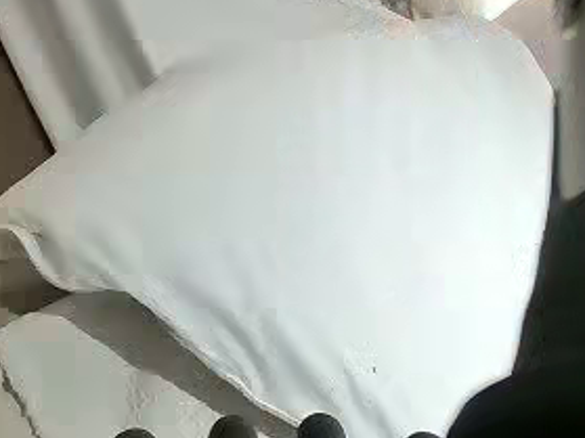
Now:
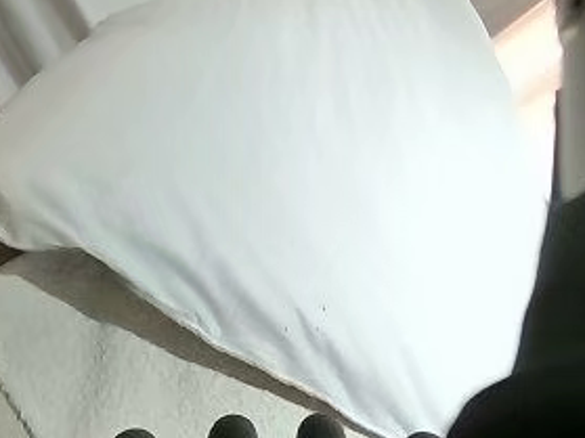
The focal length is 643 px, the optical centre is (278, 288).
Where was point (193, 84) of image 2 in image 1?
[249, 123]
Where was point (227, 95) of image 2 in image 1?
[281, 135]
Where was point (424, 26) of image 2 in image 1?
[492, 90]
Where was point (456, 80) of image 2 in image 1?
[523, 143]
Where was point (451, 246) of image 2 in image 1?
[507, 299]
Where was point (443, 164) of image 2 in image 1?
[503, 219]
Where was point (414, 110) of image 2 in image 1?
[475, 165]
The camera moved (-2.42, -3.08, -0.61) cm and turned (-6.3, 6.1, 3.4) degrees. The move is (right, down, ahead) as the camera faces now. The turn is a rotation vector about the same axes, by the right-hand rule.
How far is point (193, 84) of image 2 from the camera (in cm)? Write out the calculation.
Match in image 1: (249, 123)
Lens distortion: small
Without the rotation = (249, 123) rotated by (6.3, -6.1, -3.4) degrees = (165, 47)
Parallax in y = 47 - 84 = -37 px
Pixels from centre = 47 - 288 = -241 px
Depth = (focal length · move down - pixels from centre · move ahead) / parallax = (643 · (-3.08) - (-241) · (-0.61)) / (-37) = (-1980.44 - 147.01) / (-37) = -2127.45 / (-37) = 57.5 cm
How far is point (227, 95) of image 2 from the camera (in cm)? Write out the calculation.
Match in image 1: (281, 135)
Lens distortion: small
Without the rotation = (281, 135) rotated by (6.3, -6.1, -3.4) degrees = (200, 59)
Parallax in y = 59 - 95 = -36 px
Pixels from centre = 59 - 288 = -229 px
Depth = (focal length · move down - pixels from centre · move ahead) / parallax = (643 · (-3.08) - (-229) · (-0.61)) / (-36) = (-1980.44 - 139.69) / (-36) = -2120.13 / (-36) = 58.9 cm
